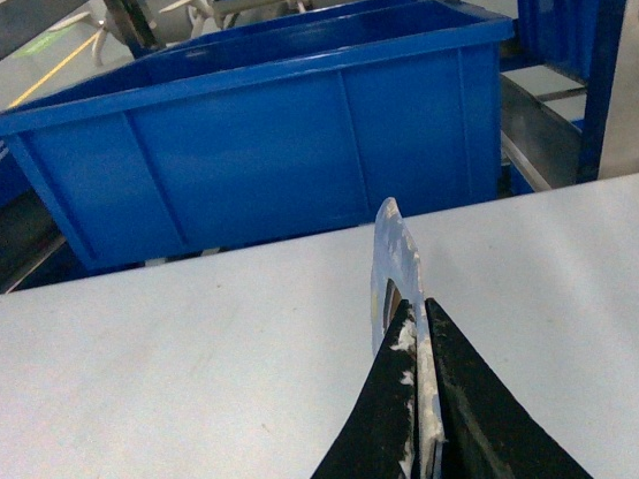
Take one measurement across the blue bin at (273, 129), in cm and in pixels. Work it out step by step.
True span ≈ 43.6 cm
Endpoints: (27, 175), (497, 89)
Span in the image = √((497 - 27)² + (175 - 89)²) = 478 px
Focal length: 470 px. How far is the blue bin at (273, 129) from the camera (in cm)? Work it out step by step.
Distance = focal length · true span / span in the image = 470 · 43.6 / 478 = 42.9 cm
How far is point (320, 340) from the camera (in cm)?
31.5
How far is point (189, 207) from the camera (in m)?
0.449
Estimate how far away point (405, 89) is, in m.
0.397
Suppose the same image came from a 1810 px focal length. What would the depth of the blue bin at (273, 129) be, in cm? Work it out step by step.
Distance = focal length · true span / span in the image = 1810 · 43.6 / 478 = 165.1 cm
